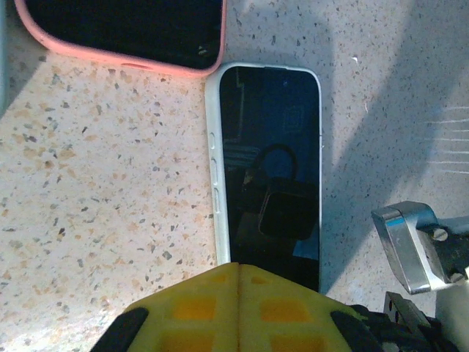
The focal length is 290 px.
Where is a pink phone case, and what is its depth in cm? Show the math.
Location: (125, 29)
Endpoints: (34, 38), (224, 38)
Apparent size = 224 - 34 = 190 px
Physical size ≈ 7.0 cm
Distance = focal length · physical size / apparent size = 290 · 7.0 / 190 = 10.7 cm
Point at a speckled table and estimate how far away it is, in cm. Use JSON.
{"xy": [95, 184], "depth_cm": 10.9}
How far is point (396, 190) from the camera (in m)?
0.267
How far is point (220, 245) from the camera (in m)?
0.142
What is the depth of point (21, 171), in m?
0.094
